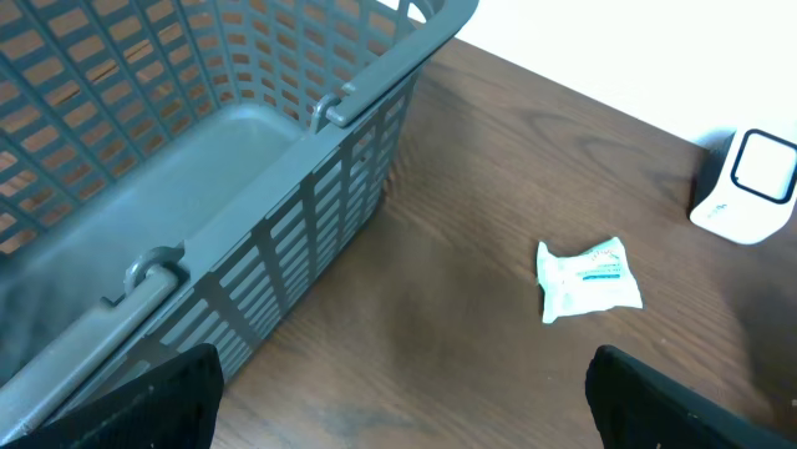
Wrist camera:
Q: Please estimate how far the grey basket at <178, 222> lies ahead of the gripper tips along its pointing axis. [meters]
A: 0.312 meters
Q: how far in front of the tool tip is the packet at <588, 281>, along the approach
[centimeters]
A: 29.2 centimeters
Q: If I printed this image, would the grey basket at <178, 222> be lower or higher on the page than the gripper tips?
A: higher
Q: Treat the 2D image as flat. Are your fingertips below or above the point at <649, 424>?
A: above
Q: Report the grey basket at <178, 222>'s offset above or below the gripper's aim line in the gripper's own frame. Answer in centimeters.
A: down by 11.2 centimeters
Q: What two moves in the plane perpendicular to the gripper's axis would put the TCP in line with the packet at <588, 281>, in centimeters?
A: right by 20.1 centimeters; down by 17.2 centimeters
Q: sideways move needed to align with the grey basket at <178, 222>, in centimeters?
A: left by 23.6 centimeters
